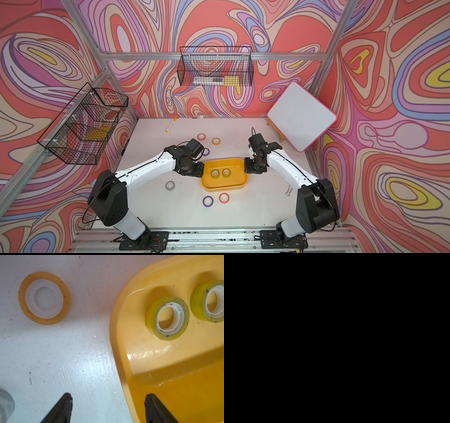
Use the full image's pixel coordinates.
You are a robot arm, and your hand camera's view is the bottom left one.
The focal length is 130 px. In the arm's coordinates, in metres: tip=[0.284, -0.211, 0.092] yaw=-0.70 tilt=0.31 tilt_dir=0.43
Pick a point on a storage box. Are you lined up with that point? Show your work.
Storage box: pixel (148, 353)
Spot straight below the gripper: (99, 355)
Error right in the image: about 0.067 m
Error up in the image: about -0.001 m
Image right, in the arm's axes = (cos(yaw), sin(yaw)) = (cos(-0.70), sin(-0.70)) = (0.765, -0.644)
Image up, in the arm's axes = (-sin(yaw), cos(yaw)) = (0.644, 0.765)
Move = error right * image right + error up * image up = 0.067 * (0.765, -0.644) + (-0.001) * (0.644, 0.765) = (0.051, -0.044) m
New position = tip + move = (0.284, -0.211) + (0.051, -0.044) = (0.335, -0.255) m
Length of the move = sqrt(0.051^2 + (-0.044)^2) = 0.067 m
Lined up (within 0.02 m)? 0.067 >= 0.02, so no
